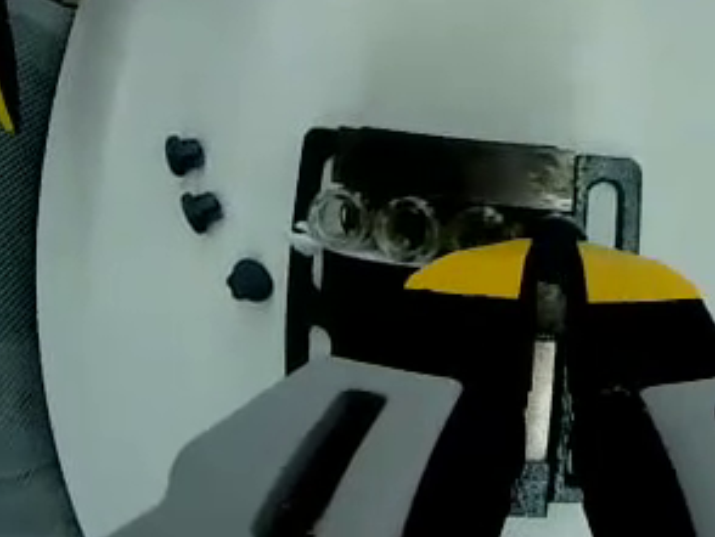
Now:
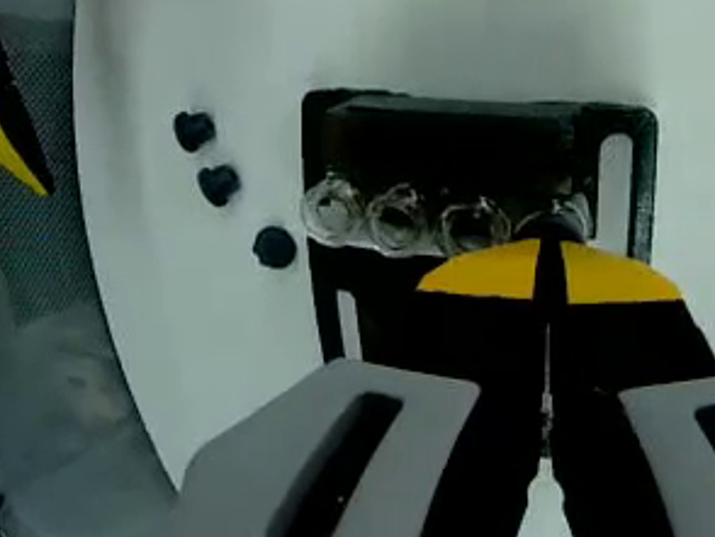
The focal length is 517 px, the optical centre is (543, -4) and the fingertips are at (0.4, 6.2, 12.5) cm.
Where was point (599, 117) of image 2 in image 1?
[588, 161]
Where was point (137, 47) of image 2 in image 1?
[132, 68]
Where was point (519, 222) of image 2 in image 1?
[531, 224]
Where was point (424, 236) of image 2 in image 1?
[434, 242]
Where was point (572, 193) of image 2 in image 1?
[573, 211]
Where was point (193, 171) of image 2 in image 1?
[176, 194]
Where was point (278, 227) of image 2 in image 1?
[255, 260]
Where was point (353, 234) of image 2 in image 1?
[356, 244]
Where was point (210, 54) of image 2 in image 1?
[209, 82]
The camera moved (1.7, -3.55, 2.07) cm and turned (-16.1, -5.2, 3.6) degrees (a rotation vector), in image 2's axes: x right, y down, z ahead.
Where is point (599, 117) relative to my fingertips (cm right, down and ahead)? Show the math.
In image 1: (588, 161)
Lens distortion: small
With the camera's turn undone = (588, 161) rotated by (16.1, 5.2, -3.6) degrees = (638, 7)
Disparity in y = 7 - 117 = -110 px
Pixels from centre = 7 - (-4) = 11 px
Depth = (focal length * move down - pixels from centre * move ahead) / disparity = (517 * (-3.55) - 11 * 2.07) / (-110) = (-1835.35 - 22.77) / (-110) = -1858.12 / (-110) = 16.9 cm
Right of the camera: about 1.9 cm
Down from the camera: about 4.1 cm
From the fingertips = (right, down, depth) - fingertips = (1.9, 4.1, 16.9) - (0.4, 6.2, 12.5) = (1.5, -2.1, 4.4) cm
Between the fingers? no
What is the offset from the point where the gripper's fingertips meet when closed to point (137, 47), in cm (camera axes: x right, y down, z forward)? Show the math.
In image 1: (132, 68)
Lens distortion: too large to triangulate
Estimated depth: about 20.2 cm
Right of the camera: about -20.6 cm
Down from the camera: about 2.6 cm
From the fingertips = (right, down, depth) - fingertips = (-20.6, 2.6, 20.2) - (0.4, 6.2, 12.5) = (-21.0, -3.6, 7.7) cm
Between the fingers? no
